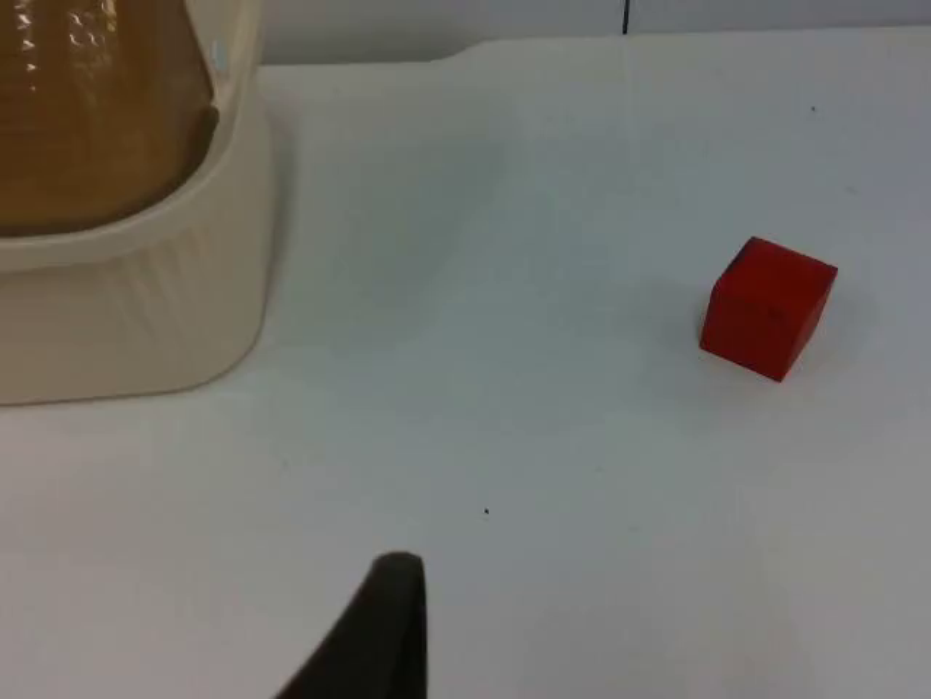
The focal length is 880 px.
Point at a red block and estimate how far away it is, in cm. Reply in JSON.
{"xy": [771, 291], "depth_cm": 46.8}
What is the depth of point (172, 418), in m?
0.50
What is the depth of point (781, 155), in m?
0.63
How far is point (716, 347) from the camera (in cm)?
50.5
